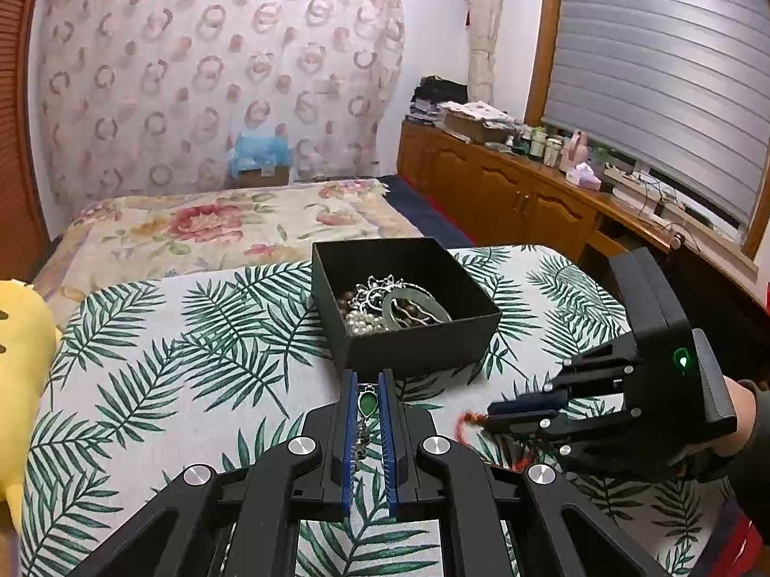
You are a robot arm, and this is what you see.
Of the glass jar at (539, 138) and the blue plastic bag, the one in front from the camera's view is the glass jar.
